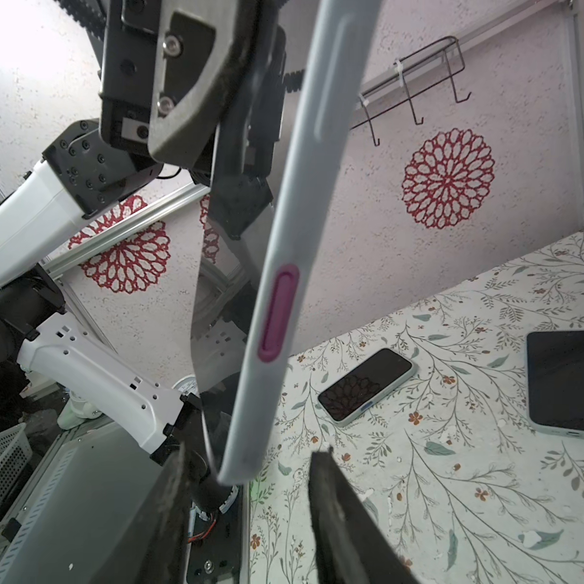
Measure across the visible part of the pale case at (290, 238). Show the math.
True span ≈ 1.1 cm
Edge pixels: (270, 233), (319, 246)
Span in the image = √((319 − 270)² + (246 − 233)²) = 51 px
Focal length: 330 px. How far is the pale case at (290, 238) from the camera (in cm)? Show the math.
Depth = focal length × true span / span in the image = 330 × 1.1 / 51 = 7.1 cm
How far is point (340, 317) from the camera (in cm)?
73.8
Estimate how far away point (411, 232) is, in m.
0.66
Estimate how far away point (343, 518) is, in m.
0.07
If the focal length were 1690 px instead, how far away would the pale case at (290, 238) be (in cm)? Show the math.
Depth = focal length × true span / span in the image = 1690 × 1.1 / 51 = 36.5 cm
